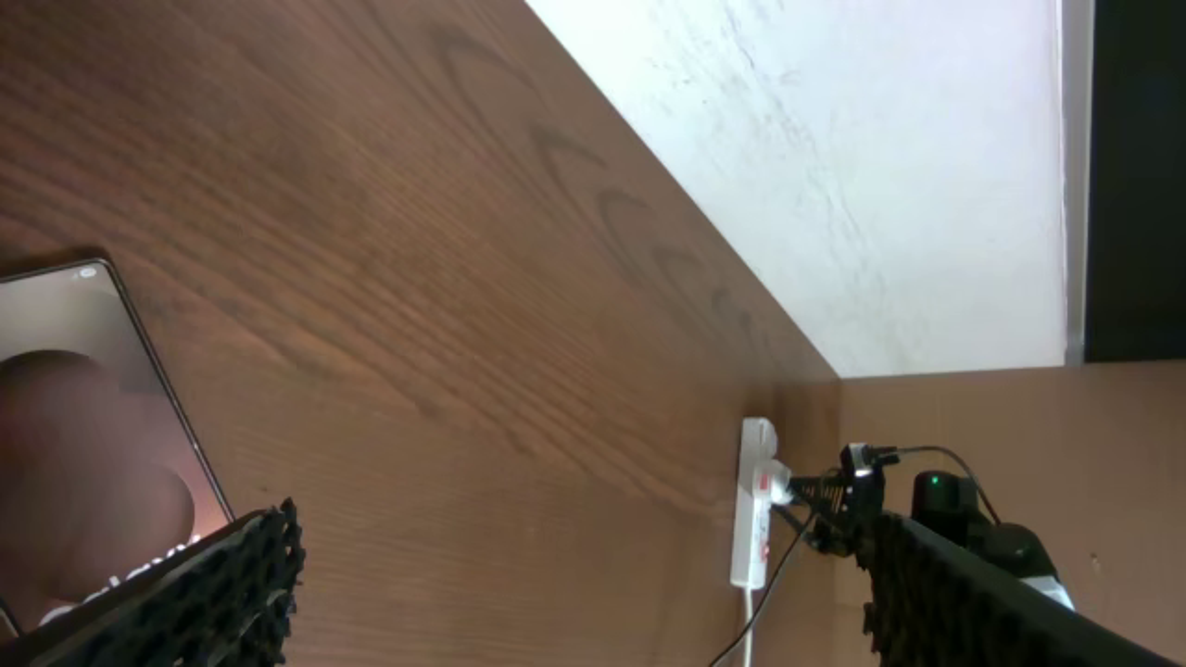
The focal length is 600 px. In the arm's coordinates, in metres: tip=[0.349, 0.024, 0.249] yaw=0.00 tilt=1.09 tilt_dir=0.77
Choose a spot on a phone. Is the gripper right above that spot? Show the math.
Phone: at (113, 499)
Spot straight below the gripper: (83, 489)
Error right in the picture ≈ 0.011 m
Error up in the picture ≈ -0.004 m
Picture right, in the arm's axes = (cos(yaw), sin(yaw)) = (cos(0.00), sin(0.00)) = (1.000, 0.000)
Picture up, in the arm's axes = (-sin(yaw), cos(yaw)) = (0.000, 1.000)
Move = error right × picture right + error up × picture up = 0.011 × (1.000, 0.000) + (-0.004) × (0.000, 1.000) = (0.011, -0.004) m
New position = tip + move = (0.349, 0.024) + (0.011, -0.004) = (0.360, 0.020) m
Distance to move = √(0.011² + (-0.004)²) = 0.012 m
Lined up (within 0.02 m)? 0.012 < 0.02, so yes
